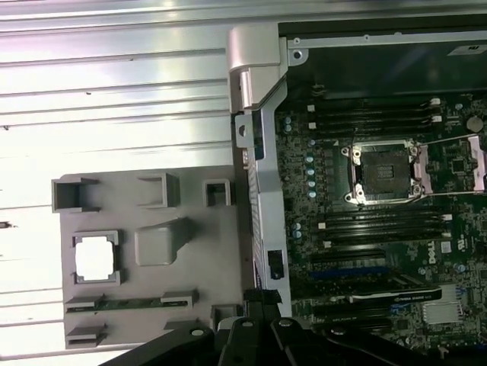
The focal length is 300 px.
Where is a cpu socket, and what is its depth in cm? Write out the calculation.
Location: (383, 177)
Edge pixels: (349, 175), (414, 170)
Size in pixels = sqrt((414 - 349)**2 + (175 - 170)**2) = 65 px
Actual size ~ 7.9 cm
Distance from the camera = focal length * actual size / size in pixels = 300 * 7.9 / 65 = 36.5 cm
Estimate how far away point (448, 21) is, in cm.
21.4
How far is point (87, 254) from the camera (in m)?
0.347
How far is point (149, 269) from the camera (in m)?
0.363
